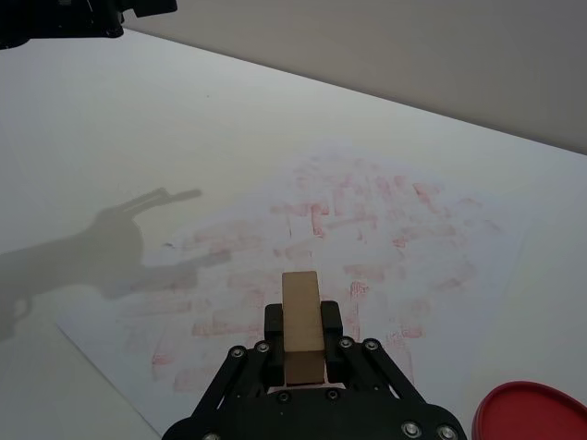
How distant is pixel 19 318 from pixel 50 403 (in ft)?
0.210

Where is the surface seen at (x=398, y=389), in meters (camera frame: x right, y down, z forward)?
(0.035, 0.056, 0.120)

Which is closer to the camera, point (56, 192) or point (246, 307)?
point (246, 307)

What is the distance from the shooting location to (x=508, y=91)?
388 millimetres

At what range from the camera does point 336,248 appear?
26.5 centimetres

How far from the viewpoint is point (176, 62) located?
574 millimetres

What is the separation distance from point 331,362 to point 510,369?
124 millimetres

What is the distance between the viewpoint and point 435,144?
1.260 feet

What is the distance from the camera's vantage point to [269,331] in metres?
0.154

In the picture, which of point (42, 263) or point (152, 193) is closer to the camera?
point (42, 263)

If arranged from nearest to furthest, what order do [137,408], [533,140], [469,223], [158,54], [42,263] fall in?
[137,408] → [42,263] → [469,223] → [533,140] → [158,54]

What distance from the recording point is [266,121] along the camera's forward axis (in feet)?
1.374

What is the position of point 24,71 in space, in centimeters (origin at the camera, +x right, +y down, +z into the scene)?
(-40.2, -22.2, 53.7)

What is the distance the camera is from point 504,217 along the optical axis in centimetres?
29.7

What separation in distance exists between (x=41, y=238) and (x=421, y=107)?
42.4 cm

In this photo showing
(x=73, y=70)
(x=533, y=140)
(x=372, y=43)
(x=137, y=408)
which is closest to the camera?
(x=137, y=408)

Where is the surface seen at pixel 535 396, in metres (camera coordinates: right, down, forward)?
(0.124, 0.090, 0.185)

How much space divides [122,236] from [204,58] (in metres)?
0.421

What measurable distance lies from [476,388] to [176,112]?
1.326ft

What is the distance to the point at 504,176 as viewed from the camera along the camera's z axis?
0.342 meters

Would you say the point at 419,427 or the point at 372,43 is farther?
the point at 372,43

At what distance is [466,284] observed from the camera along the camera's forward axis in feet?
0.801

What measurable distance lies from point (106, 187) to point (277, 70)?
0.337 m
